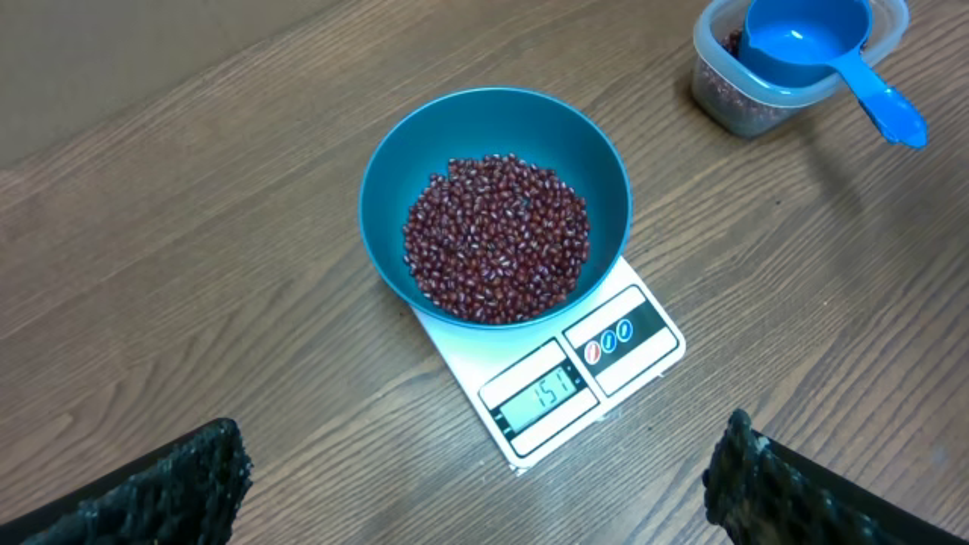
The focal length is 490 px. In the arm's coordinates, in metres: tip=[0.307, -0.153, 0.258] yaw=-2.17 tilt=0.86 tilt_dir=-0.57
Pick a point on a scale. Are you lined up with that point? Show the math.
Scale: pixel (583, 371)
Spot straight below the gripper: (495, 474)
Gap right in the picture ≈ 0.062 m
Gap up in the picture ≈ 0.068 m
Picture right, in the arm's axes = (cos(yaw), sin(yaw)) = (cos(-2.17), sin(-2.17)) = (-0.564, -0.826)
Picture up, in the arm's axes = (-sin(yaw), cos(yaw)) = (0.826, -0.564)
Move = gap right × picture right + gap up × picture up = 0.062 × (-0.564, -0.826) + 0.068 × (0.826, -0.564) = (0.021, -0.090) m
Target = tip + move = (0.307, -0.153) + (0.021, -0.090) = (0.328, -0.243) m
Distance to move = √(0.021² + (-0.090)²) = 0.092 m
Lined up (within 0.02 m)? 0.092 ≥ 0.02, so no
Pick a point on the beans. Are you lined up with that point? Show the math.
Beans: pixel (495, 239)
Spot straight below the gripper: (495, 474)
Gap right in the picture ≈ 0.000 m
Gap up in the picture ≈ 0.150 m
Picture right, in the arm's axes = (cos(yaw), sin(yaw)) = (cos(-2.17), sin(-2.17)) = (-0.564, -0.826)
Picture up, in the arm's axes = (-sin(yaw), cos(yaw)) = (0.826, -0.564)
Move = gap right × picture right + gap up × picture up = 0.000 × (-0.564, -0.826) + 0.150 × (0.826, -0.564) = (0.124, -0.085) m
Target = tip + move = (0.307, -0.153) + (0.124, -0.085) = (0.431, -0.238) m
Distance to move = √(0.124² + (-0.085)²) = 0.150 m
Lined up (within 0.02 m)? 0.150 ≥ 0.02, so no
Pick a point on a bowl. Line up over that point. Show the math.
Bowl: pixel (600, 161)
Spot straight below the gripper: (495, 474)
Gap right in the picture ≈ 0.070 m
Gap up in the picture ≈ 0.192 m
Picture right, in the arm's axes = (cos(yaw), sin(yaw)) = (cos(-2.17), sin(-2.17)) = (-0.564, -0.826)
Picture up, in the arm's axes = (-sin(yaw), cos(yaw)) = (0.826, -0.564)
Move = gap right × picture right + gap up × picture up = 0.070 × (-0.564, -0.826) + 0.192 × (0.826, -0.564) = (0.119, -0.166) m
Target = tip + move = (0.307, -0.153) + (0.119, -0.166) = (0.426, -0.319) m
Distance to move = √(0.119² + (-0.166)²) = 0.204 m
Lined up already (within 0.02 m)? 0.204 ≥ 0.02, so no
